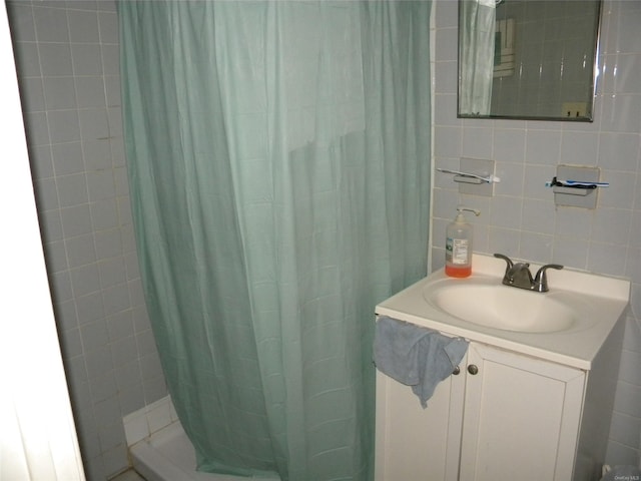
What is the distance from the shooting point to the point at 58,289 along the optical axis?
7.12 feet

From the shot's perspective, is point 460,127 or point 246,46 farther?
point 460,127

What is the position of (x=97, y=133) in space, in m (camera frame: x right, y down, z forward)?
(-0.86, -0.41, 2.20)

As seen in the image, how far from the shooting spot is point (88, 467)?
2.38 meters

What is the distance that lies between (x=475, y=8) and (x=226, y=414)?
1743mm

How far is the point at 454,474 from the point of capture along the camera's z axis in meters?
1.88

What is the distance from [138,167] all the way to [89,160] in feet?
0.88

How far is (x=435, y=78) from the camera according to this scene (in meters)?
2.14

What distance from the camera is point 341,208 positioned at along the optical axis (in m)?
1.83

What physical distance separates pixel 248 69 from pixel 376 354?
0.99 m

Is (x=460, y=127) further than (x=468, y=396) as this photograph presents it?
Yes

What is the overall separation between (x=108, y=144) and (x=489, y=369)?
5.38 feet

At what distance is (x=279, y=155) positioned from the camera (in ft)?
5.39

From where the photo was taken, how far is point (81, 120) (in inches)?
84.3

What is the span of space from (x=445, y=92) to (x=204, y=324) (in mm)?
1241

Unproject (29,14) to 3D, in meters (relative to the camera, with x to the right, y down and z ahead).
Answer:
(-0.99, -0.77, 1.94)

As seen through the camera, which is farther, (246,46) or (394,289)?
(394,289)

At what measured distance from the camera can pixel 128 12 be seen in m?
1.88

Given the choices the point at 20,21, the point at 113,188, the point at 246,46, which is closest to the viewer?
the point at 246,46

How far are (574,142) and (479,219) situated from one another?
447 millimetres

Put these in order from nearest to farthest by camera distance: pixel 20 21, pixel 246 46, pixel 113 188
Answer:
pixel 246 46, pixel 20 21, pixel 113 188

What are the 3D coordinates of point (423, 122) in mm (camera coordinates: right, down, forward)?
(387, -444, 2143)

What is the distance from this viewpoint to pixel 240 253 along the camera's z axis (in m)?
1.88
